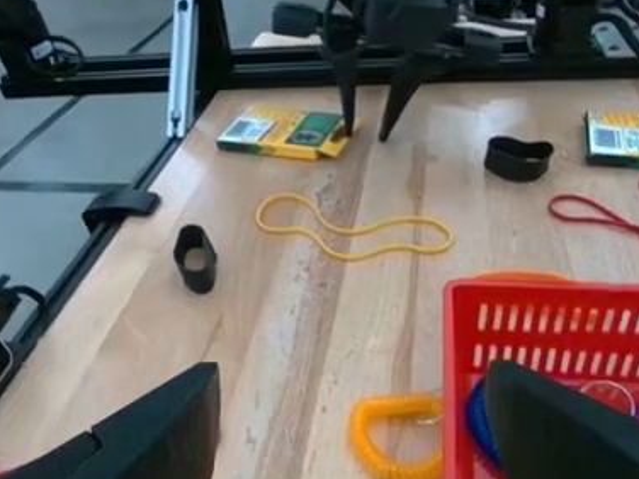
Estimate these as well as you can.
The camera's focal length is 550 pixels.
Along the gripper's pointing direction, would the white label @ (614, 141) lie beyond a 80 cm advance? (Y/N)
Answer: N
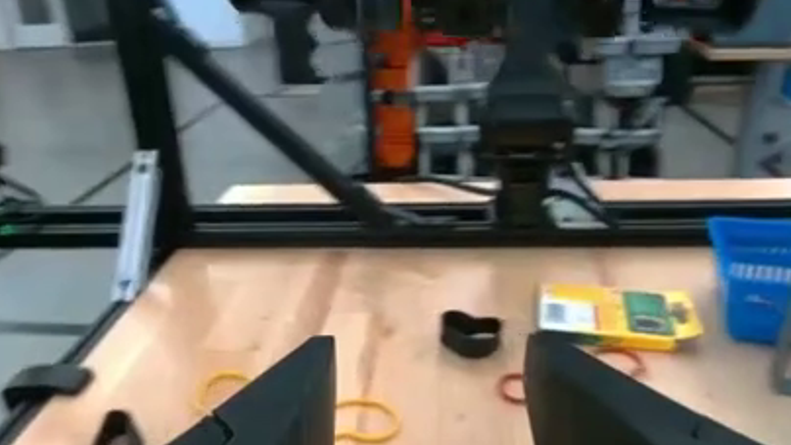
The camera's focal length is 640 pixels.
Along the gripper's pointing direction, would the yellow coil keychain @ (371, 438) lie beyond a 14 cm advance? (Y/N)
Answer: Y
